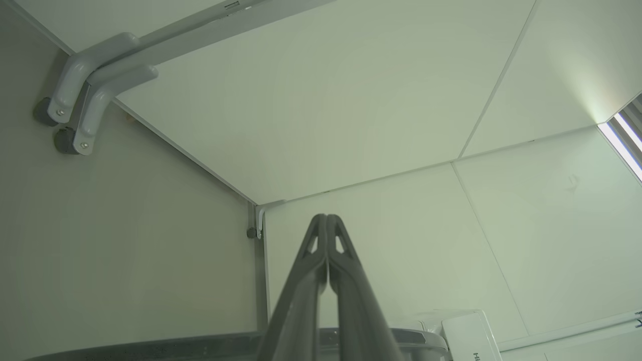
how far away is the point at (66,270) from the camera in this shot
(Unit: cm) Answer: The camera is 48.7 cm from the point at (66,270).
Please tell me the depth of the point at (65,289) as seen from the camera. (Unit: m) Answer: That's 0.474 m.
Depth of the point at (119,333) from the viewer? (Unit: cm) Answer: 53.8 cm or so.
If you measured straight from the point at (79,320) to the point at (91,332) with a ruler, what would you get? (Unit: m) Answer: 0.035 m or so.
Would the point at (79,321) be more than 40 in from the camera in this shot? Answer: No.
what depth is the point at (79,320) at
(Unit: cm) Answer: The point at (79,320) sits about 47.5 cm away.
